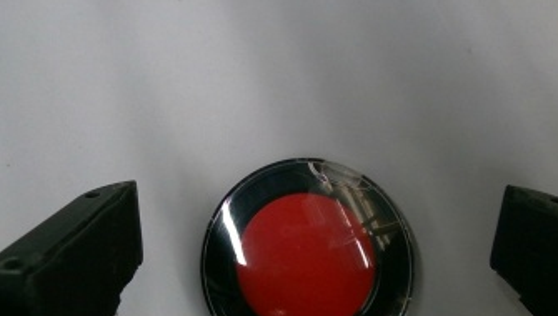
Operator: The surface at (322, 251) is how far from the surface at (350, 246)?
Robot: The Euclidean distance from the surface at (350, 246) to the surface at (322, 251) measures 0.9 cm.
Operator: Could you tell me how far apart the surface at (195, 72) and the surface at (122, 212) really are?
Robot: The segment joining the surface at (195, 72) and the surface at (122, 212) has a length of 6.6 cm.
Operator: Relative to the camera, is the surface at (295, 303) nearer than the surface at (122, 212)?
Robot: No
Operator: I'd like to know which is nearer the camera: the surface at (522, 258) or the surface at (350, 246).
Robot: In this photo, of the surface at (522, 258) and the surface at (350, 246), the one closer to the camera is the surface at (522, 258).
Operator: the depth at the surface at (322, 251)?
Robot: The range from the camera to the surface at (322, 251) is 10.8 cm.
